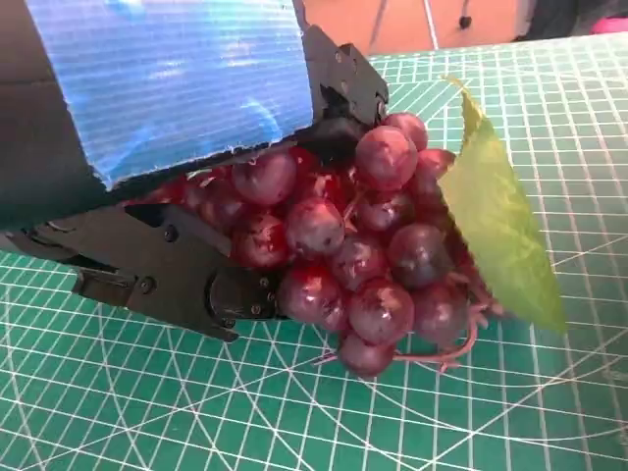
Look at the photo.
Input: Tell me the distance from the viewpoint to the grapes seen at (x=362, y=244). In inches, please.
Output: 4.3in.
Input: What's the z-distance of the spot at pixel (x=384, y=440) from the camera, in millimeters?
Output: 114mm.
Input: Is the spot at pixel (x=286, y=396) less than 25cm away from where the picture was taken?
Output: Yes.
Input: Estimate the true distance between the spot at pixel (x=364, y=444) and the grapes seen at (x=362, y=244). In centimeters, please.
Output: 6.0cm.
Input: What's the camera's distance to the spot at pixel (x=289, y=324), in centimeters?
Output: 14.7cm.
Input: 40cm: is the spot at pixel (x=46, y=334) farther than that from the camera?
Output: No.
